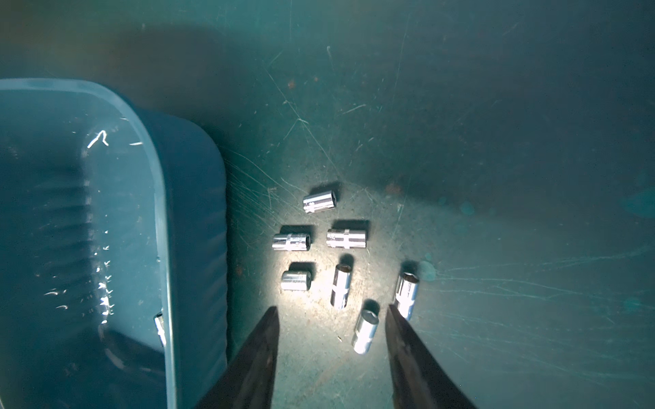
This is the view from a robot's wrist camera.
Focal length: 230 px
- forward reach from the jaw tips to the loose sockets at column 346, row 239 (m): 0.062
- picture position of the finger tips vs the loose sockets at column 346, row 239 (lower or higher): lower
